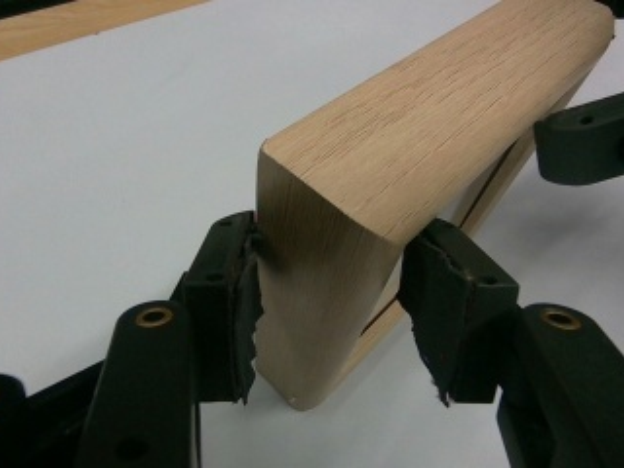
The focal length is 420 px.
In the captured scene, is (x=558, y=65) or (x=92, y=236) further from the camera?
(x=92, y=236)

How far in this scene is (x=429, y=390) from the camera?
177 millimetres

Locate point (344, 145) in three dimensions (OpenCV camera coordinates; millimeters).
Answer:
(6, -16, 78)

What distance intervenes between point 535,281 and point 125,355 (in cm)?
20.8

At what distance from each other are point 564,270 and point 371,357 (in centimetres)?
11.7

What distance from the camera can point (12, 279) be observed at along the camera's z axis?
0.18 meters

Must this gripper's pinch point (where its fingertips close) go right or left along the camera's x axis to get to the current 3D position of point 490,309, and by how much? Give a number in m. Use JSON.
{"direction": "right", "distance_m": 0.023}

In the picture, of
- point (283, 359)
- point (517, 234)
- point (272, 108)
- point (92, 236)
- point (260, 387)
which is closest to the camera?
point (283, 359)

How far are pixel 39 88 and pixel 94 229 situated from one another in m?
0.13

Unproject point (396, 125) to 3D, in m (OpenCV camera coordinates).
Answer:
(0.016, -0.021, 0.082)

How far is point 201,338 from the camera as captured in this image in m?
0.07

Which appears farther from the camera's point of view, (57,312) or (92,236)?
(92,236)

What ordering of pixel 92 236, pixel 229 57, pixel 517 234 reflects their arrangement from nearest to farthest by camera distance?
pixel 92 236 → pixel 517 234 → pixel 229 57

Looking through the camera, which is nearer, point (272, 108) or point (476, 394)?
point (476, 394)

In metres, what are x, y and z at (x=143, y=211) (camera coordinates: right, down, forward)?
(-0.087, -0.012, 0.215)

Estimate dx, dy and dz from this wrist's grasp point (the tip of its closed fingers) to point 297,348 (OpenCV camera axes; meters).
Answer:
(-0.009, 0.031, 0.010)

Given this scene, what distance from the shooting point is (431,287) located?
0.08m

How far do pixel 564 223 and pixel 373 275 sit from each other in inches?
8.16

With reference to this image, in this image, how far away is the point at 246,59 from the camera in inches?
12.06

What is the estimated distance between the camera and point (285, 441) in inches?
6.25

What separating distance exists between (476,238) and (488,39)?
140 millimetres

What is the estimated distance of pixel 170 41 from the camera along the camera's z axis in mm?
310

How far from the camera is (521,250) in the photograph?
0.746ft

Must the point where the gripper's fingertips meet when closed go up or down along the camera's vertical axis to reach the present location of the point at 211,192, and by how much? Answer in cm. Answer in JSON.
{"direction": "up", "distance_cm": 2.5}

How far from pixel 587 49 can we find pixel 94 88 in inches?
10.61

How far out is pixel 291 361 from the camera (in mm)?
134

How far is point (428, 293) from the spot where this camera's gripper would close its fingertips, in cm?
3.6
